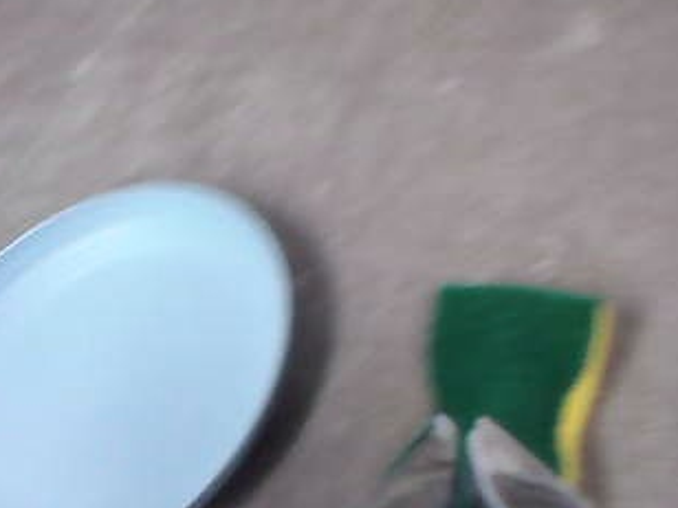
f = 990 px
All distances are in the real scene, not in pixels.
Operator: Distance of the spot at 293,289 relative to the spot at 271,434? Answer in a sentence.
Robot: A straight line from the spot at 271,434 to the spot at 293,289 would be 2.8 inches long.
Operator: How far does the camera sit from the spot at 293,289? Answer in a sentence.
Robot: The estimated depth of the spot at 293,289 from the camera is 18.4 inches.
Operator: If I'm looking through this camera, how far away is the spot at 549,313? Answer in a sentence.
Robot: The z-distance from the camera to the spot at 549,313 is 14.3 inches.
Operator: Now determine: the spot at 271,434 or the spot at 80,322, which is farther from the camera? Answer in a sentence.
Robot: Of the spot at 271,434 and the spot at 80,322, the one farther from the camera is the spot at 80,322.
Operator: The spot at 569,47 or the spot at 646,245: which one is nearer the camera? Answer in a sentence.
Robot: When the spot at 569,47 and the spot at 646,245 are compared by distance to the camera, the closer is the spot at 646,245.
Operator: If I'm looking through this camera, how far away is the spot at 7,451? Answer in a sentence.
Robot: The estimated depth of the spot at 7,451 from the camera is 18.7 inches.
